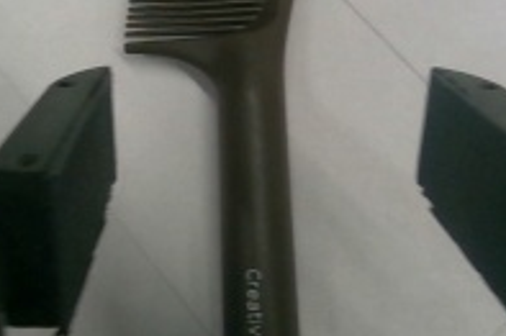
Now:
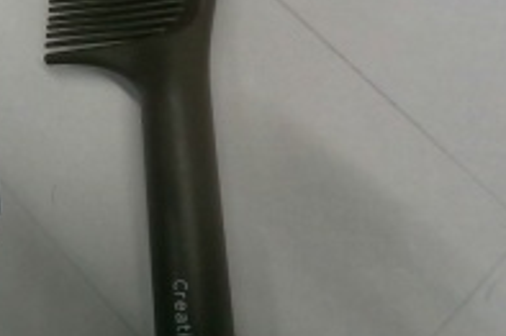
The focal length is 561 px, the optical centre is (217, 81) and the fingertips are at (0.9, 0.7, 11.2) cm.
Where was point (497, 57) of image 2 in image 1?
out of view
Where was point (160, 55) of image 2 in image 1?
[239, 51]
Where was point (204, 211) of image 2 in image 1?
[275, 205]
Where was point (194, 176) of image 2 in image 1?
[268, 171]
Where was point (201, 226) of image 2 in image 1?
[272, 219]
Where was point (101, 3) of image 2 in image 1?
out of view
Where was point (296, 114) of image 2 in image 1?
[364, 119]
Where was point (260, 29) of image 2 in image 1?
[332, 34]
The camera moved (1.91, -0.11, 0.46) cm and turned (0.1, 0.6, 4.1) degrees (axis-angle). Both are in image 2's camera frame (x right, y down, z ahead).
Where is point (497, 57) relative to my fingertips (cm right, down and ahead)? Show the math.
Same point in image 1: out of view, so can't triangulate
Depth ≈ 15.8 cm
Right of the camera = (x - centre x) × depth / focal length = (497 - 217) × 15.8 / 561 = 7.9 cm
Down from the camera = (y - centre y) × depth / focal length = (57 - 81) × 15.8 / 561 = -0.7 cm
Offset = (right, down, depth) - fingertips = (7.9, -0.7, 15.8) - (0.9, 0.7, 11.2) = (7.0, -1.4, 4.6) cm
Is that point where the fingertips would close? no
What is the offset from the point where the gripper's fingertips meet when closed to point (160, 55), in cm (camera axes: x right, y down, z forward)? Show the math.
Same point in image 1: (239, 51)
Lens distortion: small
Corrected for the turn = (239, 51) rotated by (-0.1, -0.6, -4.1) degrees = (231, 51)
Disparity in x = 231 - 160 = 71 px
Pixels from centre = 231 - 217 = 14 px
Depth = (focal length × move right - pixels from centre × move ahead) / disparity = (561 × 1.91 - 14 × 0.46) / 71 = (1071.51 - 6.44) / 71 = 1065.07 / 71 = 15.0 cm
Right of the camera = (x - centre x) × depth / focal length = (160 - 217) × 15.0 / 561 = -1.5 cm
Down from the camera = (y - centre y) × depth / focal length = (55 - 81) × 15.0 / 561 = -0.7 cm
Offset = (right, down, depth) - fingertips = (-1.5, -0.7, 15.0) - (0.9, 0.7, 11.2) = (-2.4, -1.4, 3.8) cm
Is that point where the fingertips would close? no
